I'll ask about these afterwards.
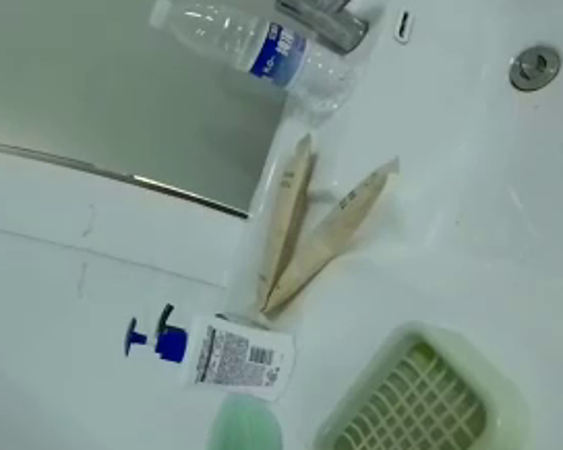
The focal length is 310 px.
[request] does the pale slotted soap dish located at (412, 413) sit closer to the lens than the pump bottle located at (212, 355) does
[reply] Yes
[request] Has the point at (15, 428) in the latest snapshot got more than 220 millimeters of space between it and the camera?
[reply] Yes
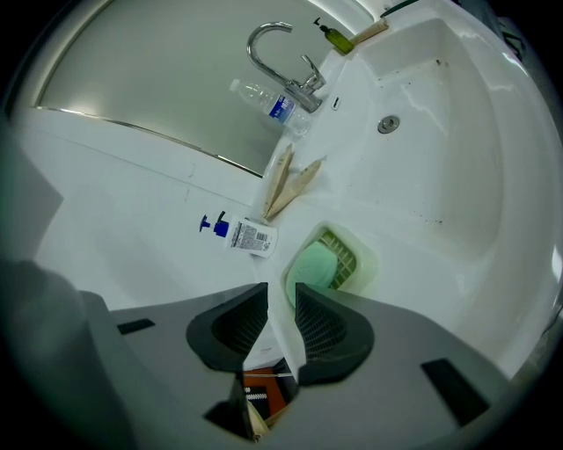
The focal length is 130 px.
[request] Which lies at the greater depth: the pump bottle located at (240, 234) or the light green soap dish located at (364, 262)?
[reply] The pump bottle
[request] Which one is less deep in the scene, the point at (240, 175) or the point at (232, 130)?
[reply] The point at (240, 175)
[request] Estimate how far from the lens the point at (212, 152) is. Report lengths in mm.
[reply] 468 millimeters
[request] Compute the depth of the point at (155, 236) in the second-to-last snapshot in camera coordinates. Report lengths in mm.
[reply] 380 millimeters
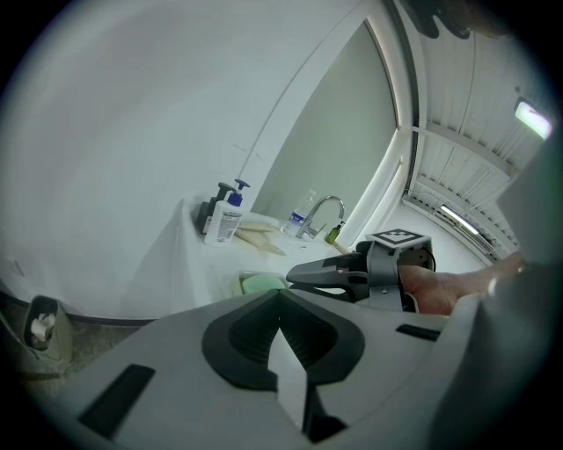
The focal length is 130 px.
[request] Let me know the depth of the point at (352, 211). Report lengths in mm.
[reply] 1612 millimeters
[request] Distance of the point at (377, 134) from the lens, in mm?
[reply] 1032 millimeters
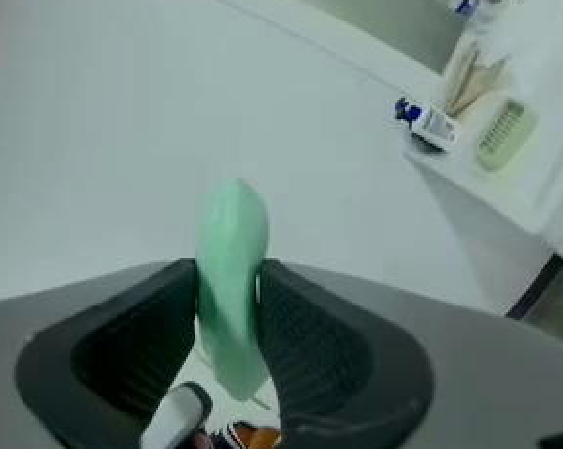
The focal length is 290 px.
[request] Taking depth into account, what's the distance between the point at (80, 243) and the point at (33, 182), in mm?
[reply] 321 millimeters
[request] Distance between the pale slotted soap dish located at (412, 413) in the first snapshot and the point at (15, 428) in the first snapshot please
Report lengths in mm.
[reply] 526 millimeters
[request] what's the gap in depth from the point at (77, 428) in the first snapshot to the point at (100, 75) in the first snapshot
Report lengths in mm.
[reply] 181 millimeters
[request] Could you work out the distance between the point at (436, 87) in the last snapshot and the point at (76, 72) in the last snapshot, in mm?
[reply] 1131 millimeters
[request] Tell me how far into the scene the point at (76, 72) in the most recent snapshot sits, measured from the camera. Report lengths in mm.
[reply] 753 millimeters
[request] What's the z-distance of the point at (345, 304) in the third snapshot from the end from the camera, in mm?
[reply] 67 millimeters
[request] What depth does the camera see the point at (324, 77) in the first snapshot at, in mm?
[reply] 363 millimeters
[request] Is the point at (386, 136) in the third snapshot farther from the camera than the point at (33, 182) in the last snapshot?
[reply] Yes
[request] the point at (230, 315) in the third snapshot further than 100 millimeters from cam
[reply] No
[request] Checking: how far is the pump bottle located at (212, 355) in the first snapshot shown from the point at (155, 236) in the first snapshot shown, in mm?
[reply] 188 millimeters
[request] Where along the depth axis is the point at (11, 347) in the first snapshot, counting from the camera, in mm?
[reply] 306 millimeters
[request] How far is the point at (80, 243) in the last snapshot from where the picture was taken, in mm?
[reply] 1039 millimeters
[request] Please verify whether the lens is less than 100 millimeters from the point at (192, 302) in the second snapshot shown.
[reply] Yes
